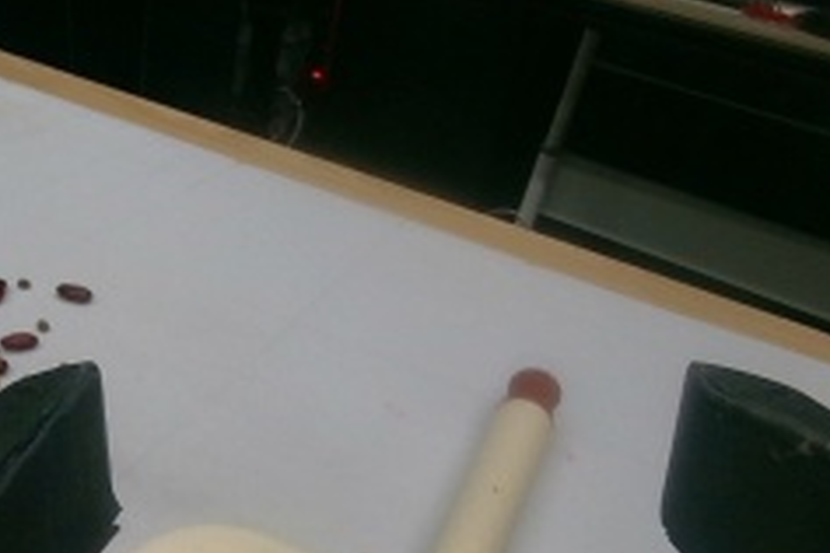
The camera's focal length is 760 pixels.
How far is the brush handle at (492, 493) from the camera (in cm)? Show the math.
Physical size: about 2.2 cm
Edge pixels: (465, 482), (521, 505)
Apparent size = sqrt((521 - 465)^2 + (505 - 482)^2) = 61 px
Distance from the camera = focal length * physical size / apparent size = 760 * 2.2 / 61 = 27.4 cm
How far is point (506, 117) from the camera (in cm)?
168.3
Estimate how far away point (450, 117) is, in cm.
176.1
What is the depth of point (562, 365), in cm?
36.5
